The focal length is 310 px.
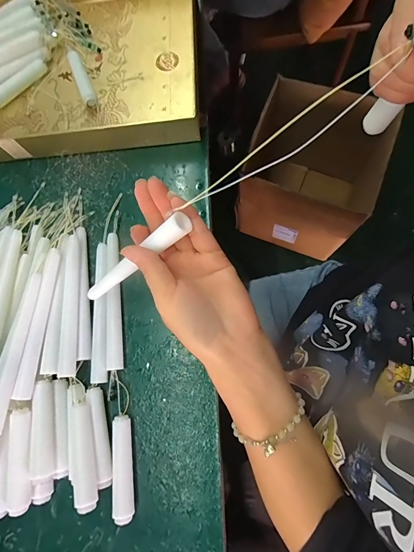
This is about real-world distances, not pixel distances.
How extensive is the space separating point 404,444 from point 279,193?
68.0cm

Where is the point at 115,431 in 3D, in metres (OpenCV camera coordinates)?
(-0.091, 0.154, 0.307)

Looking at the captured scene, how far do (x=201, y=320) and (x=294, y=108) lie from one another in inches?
33.54

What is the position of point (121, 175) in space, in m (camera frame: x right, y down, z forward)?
(-0.106, -0.123, 0.380)

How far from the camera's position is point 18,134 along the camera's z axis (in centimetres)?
40.1

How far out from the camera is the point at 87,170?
38.7 cm

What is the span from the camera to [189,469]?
0.304m

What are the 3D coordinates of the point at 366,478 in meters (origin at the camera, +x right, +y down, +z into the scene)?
(0.112, 0.142, 0.217)

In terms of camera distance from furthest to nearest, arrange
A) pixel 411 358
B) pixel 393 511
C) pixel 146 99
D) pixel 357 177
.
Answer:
pixel 357 177, pixel 146 99, pixel 411 358, pixel 393 511

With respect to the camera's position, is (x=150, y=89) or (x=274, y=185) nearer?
(x=150, y=89)

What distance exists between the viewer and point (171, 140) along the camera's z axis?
0.376 meters

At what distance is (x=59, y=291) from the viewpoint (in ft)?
1.059

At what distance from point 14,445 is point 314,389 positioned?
13.56 inches

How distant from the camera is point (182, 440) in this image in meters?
0.311

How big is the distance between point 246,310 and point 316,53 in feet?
4.701

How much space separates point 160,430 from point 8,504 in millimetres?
146

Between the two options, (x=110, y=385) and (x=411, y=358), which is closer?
(x=411, y=358)

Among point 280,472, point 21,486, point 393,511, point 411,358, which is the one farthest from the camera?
point 21,486

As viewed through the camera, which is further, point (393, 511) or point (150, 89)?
point (150, 89)

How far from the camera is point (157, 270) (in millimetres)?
229

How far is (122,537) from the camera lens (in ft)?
0.976

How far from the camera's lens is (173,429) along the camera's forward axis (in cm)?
31.3

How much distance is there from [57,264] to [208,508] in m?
0.284
